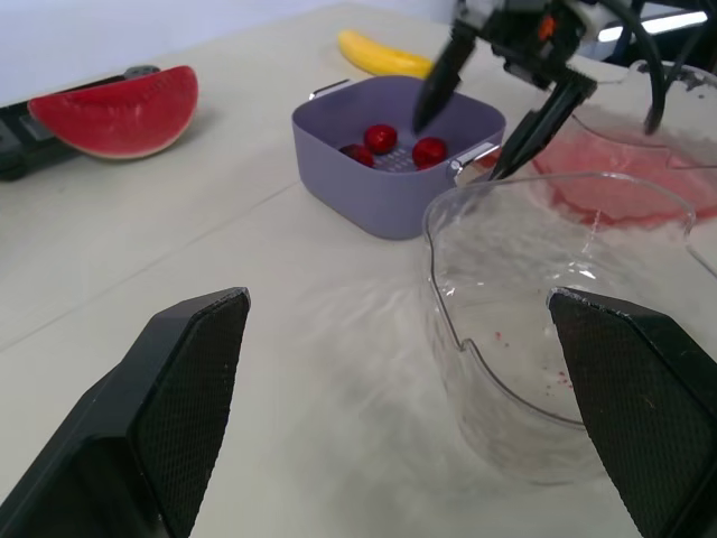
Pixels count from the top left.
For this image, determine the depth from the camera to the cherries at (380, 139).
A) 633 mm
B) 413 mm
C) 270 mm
B
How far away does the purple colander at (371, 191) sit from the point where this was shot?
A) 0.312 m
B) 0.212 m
A
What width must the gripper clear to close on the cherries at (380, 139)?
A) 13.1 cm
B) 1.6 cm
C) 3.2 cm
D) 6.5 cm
C
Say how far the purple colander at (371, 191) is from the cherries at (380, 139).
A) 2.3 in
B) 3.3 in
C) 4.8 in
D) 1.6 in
C
